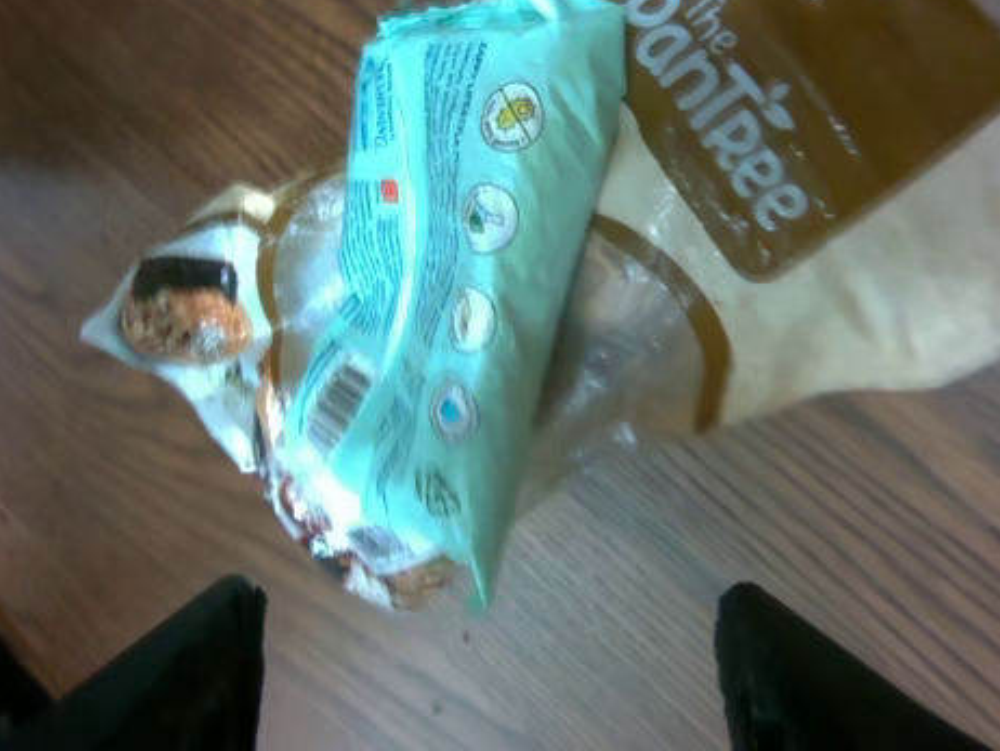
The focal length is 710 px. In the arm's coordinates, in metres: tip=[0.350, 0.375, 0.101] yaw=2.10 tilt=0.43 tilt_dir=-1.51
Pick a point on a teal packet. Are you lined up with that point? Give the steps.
Teal packet: at (488, 76)
Going straight down, the gripper lands at: (622, 453)
Offset right in the image ~ -0.026 m
Offset up in the image ~ 0.077 m
Image right, in the arm's axes = (cos(yaw), sin(yaw)) = (cos(2.10), sin(2.10)) = (-0.505, 0.863)
Image up, in the arm's axes = (-sin(yaw), cos(yaw)) = (-0.863, -0.505)
Move = offset right * image right + offset up * image up = -0.026 * (-0.505, 0.863) + 0.077 * (-0.863, -0.505) = (-0.053, -0.061) m
New position = tip + move = (0.350, 0.375) + (-0.053, -0.061) = (0.297, 0.314) m
Distance to move = sqrt((-0.053)**2 + (-0.061)**2) = 0.081 m
Lined up (within 0.02 m)? 0.081 >= 0.02, so no
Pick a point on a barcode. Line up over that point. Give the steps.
Barcode: at (349, 384)
Going straight down, the gripper lands at: (622, 453)
Offset right in the image ~ -0.069 m
Offset up in the image ~ 0.008 m
Image right, in the arm's axes = (cos(yaw), sin(yaw)) = (cos(2.10), sin(2.10)) = (-0.505, 0.863)
Image up, in the arm's axes = (-sin(yaw), cos(yaw)) = (-0.863, -0.505)
Move = offset right * image right + offset up * image up = -0.069 * (-0.505, 0.863) + 0.008 * (-0.863, -0.505) = (0.028, -0.064) m
New position = tip + move = (0.350, 0.375) + (0.028, -0.064) = (0.378, 0.311) m
Distance to move = sqrt(0.028**2 + (-0.064)**2) = 0.070 m
Lined up to begin with (within 0.02 m)? 0.070 >= 0.02, so no
